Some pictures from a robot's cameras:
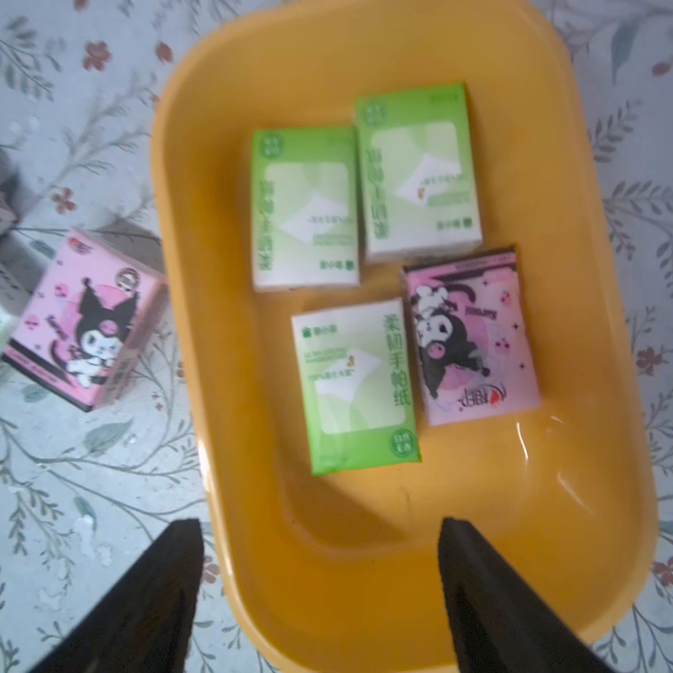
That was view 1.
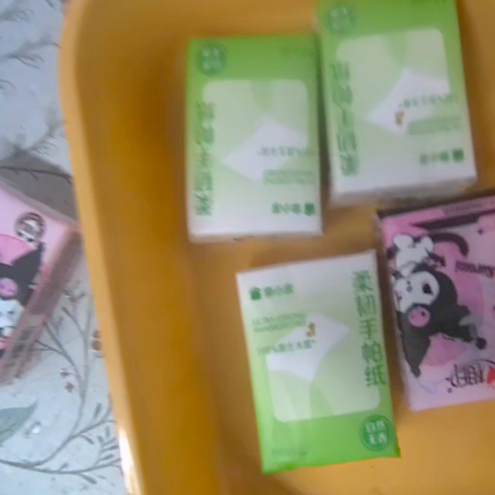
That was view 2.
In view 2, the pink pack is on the right.
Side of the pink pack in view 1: right.
